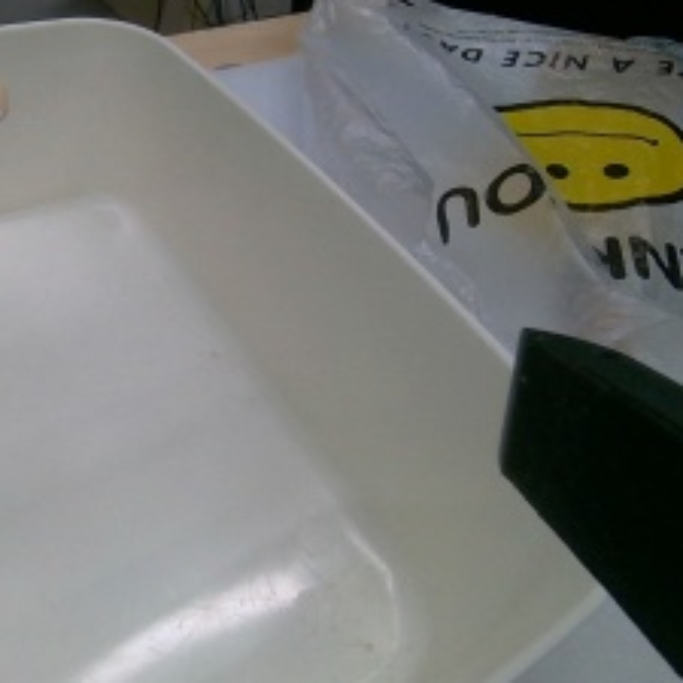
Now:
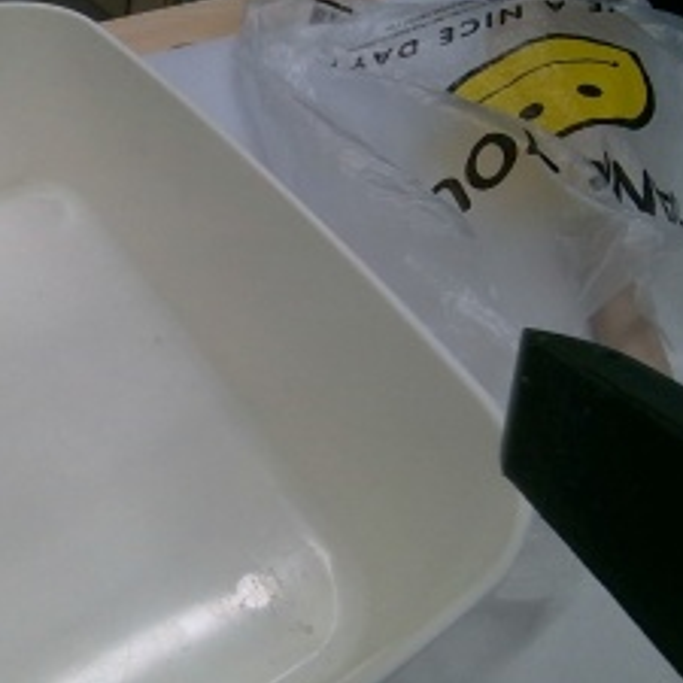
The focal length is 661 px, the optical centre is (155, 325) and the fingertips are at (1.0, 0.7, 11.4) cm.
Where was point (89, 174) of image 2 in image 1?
[147, 187]
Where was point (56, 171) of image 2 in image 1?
[113, 183]
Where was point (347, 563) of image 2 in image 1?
[407, 579]
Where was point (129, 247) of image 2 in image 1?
[182, 258]
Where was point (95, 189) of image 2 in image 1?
[152, 202]
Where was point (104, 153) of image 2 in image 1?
[166, 167]
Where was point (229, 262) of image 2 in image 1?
[290, 275]
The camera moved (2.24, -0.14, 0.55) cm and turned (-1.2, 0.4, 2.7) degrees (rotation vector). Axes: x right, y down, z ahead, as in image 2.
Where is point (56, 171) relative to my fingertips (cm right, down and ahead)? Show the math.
Match in image 1: (113, 183)
Lens distortion: small
With the camera's turn undone = (113, 183) rotated by (1.2, -0.4, -2.7) degrees = (101, 171)
Disparity in x = 101 - 56 = 45 px
Pixels from centre = 101 - 155 = -54 px
Depth = (focal length * move right - pixels from centre * move ahead) / disparity = (661 * 2.24 - (-54) * 0.55) / 45 = (1480.64 - (-29.7)) / 45 = 1510.34 / 45 = 33.6 cm
Right of the camera = (x - centre x) * depth / focal length = (56 - 155) * 33.6 / 661 = -5.0 cm
Down from the camera = (y - centre y) * depth / focal length = (171 - 325) * 33.6 / 661 = -7.8 cm
From the fingertips = (right, down, depth) - fingertips = (-5.0, -7.8, 33.6) - (1.0, 0.7, 11.4) = (-6.0, -8.5, 22.2) cm
Between the fingers? no
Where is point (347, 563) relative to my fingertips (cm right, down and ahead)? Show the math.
Match in image 1: (407, 579)
Lens distortion: small
With the camera's turn undone = (407, 579) rotated by (1.2, -0.4, -2.7) degrees = (411, 551)
Disparity in x = 411 - 347 = 64 px
Pixels from centre = 411 - 155 = 256 px
Depth = (focal length * move right - pixels from centre * move ahead) / disparity = (661 * 2.24 - 256 * 0.55) / 64 = (1480.64 - 140.8) / 64 = 1339.84 / 64 = 20.9 cm
Right of the camera = (x - centre x) * depth / focal length = (347 - 155) * 20.9 / 661 = 6.1 cm
Down from the camera = (y - centre y) * depth / focal length = (563 - 325) * 20.9 / 661 = 7.5 cm
From the fingertips = (right, down, depth) - fingertips = (6.1, 7.5, 20.9) - (1.0, 0.7, 11.4) = (5.1, 6.8, 9.5) cm
Between the fingers? no
